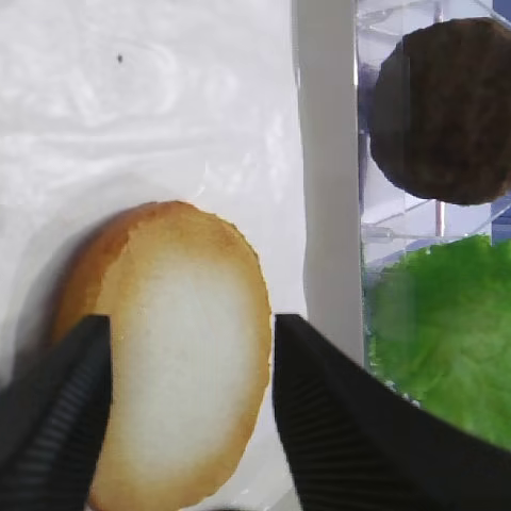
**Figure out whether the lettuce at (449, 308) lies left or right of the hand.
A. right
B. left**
A

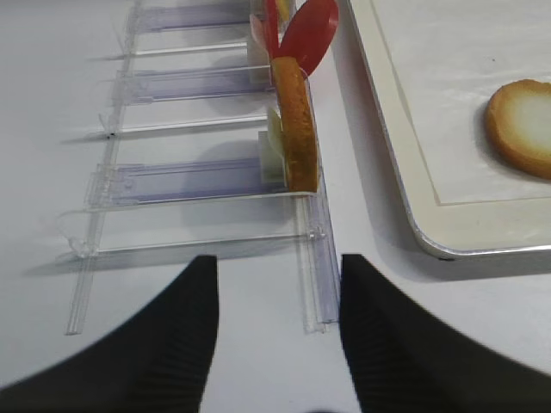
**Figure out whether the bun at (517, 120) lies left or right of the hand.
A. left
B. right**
B

